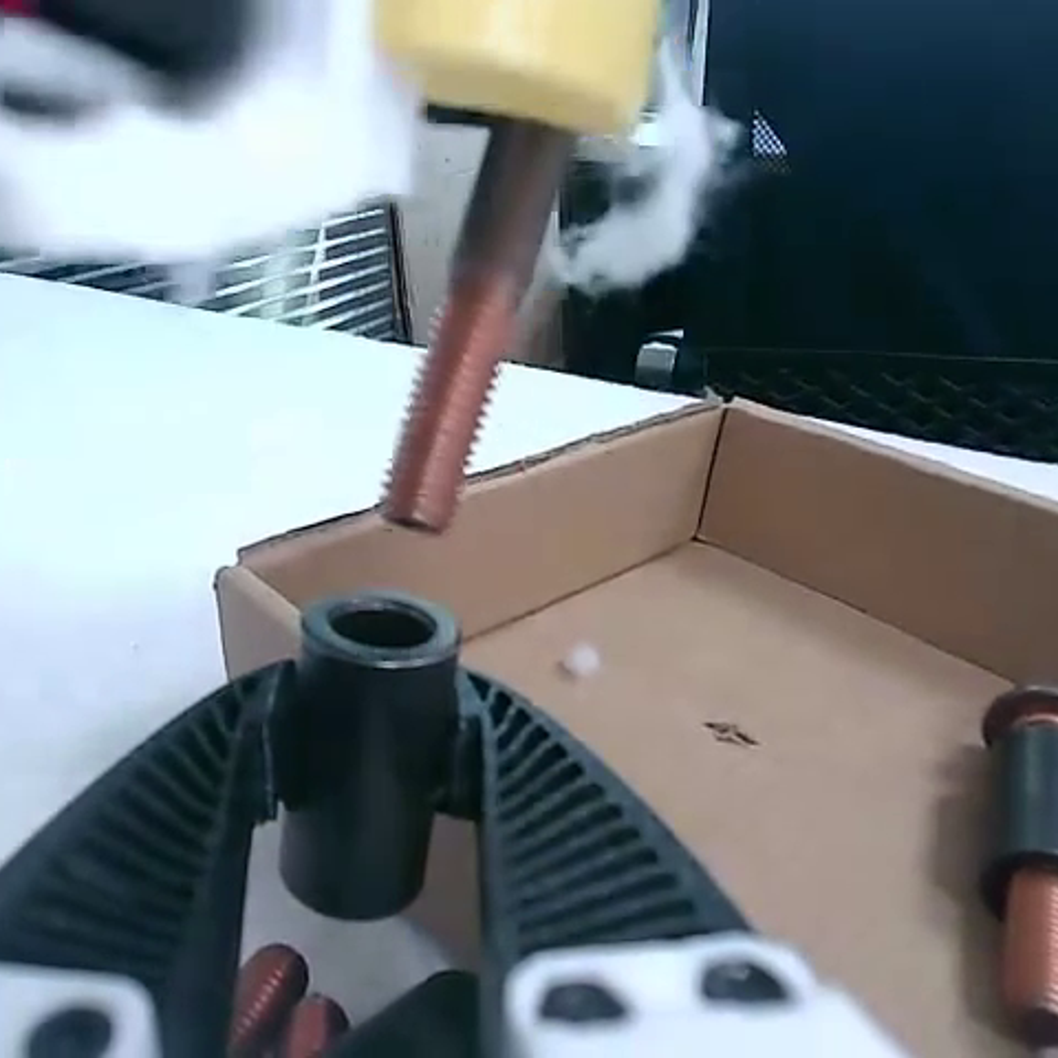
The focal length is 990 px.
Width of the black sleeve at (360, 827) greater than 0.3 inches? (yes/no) Yes
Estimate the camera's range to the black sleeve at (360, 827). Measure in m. 0.116 metres
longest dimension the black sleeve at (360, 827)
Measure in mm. 40 millimetres
